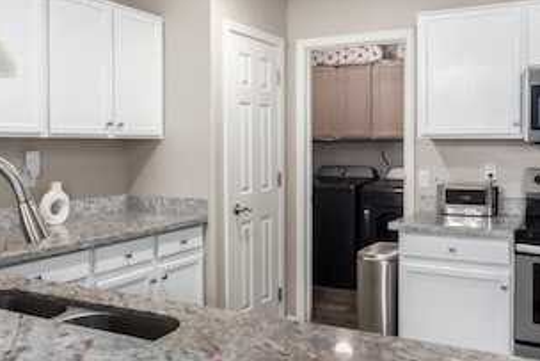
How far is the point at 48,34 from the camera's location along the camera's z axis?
110 inches

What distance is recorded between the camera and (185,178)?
11.2ft

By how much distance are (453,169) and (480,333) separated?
3.63 feet

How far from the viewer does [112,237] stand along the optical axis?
2714 millimetres

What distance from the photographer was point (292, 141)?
4064 mm

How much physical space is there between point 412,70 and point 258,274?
70.1 inches

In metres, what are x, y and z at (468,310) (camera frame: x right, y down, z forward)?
(1.08, 0.70, 2.84)

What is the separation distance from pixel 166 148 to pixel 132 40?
71 centimetres

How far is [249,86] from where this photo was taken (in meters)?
3.63

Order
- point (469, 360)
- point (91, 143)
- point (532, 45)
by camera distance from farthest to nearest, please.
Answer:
point (91, 143) > point (532, 45) > point (469, 360)

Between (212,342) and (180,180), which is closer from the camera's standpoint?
(212,342)

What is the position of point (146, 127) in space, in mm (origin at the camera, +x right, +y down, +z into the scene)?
(-762, -341, 3358)

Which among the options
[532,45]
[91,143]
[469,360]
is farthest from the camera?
[91,143]

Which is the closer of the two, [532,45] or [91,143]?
[532,45]

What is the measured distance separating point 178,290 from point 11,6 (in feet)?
5.69

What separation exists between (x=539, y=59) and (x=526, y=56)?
0.23 feet

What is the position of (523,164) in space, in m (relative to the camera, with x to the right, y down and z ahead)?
(1.60, -0.10, 3.23)

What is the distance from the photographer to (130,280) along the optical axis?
9.37 ft

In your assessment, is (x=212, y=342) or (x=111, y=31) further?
(x=111, y=31)

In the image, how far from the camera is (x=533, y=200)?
3.14 metres

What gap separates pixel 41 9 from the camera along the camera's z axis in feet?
9.03

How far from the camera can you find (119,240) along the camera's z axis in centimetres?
278

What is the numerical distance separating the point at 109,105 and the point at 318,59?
2.77 m
